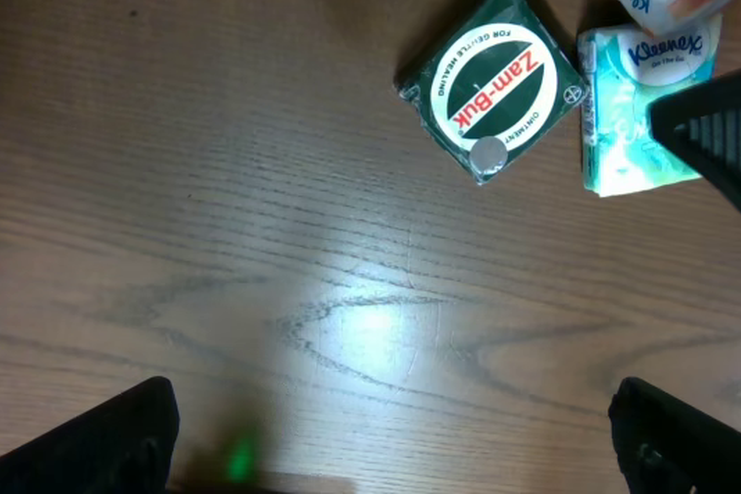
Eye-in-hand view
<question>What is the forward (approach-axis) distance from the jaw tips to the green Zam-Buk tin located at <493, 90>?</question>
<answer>136 millimetres</answer>
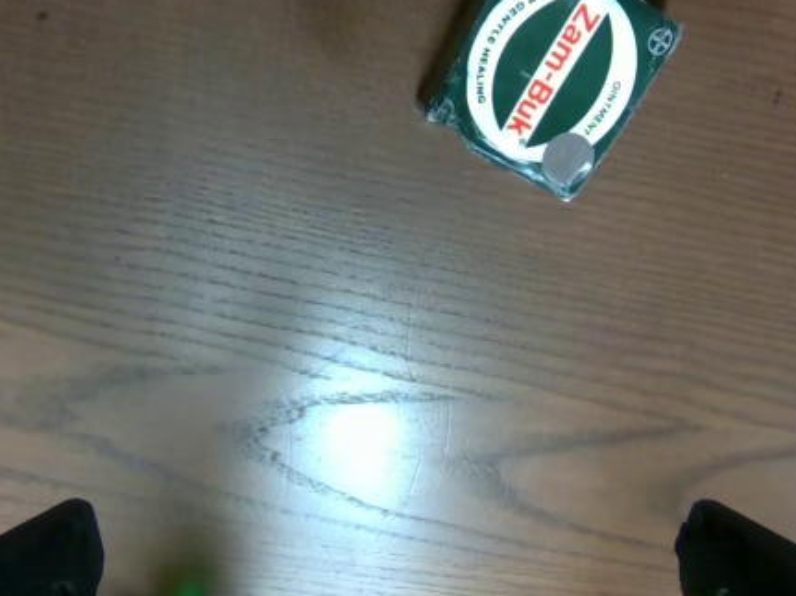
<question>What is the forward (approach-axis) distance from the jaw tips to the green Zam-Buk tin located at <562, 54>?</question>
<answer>135 millimetres</answer>
